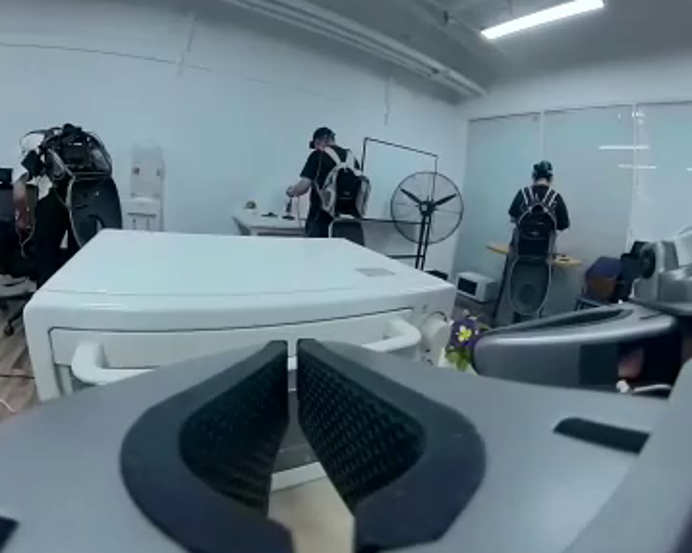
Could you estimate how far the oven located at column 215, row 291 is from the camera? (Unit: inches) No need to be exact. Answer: 9
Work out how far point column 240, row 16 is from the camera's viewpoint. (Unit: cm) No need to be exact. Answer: 196
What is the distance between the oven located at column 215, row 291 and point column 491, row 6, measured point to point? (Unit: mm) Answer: 4518
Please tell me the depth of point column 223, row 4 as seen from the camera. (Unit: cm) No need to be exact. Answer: 183
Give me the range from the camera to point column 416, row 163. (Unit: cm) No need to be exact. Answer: 339
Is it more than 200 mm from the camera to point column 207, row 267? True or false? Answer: True
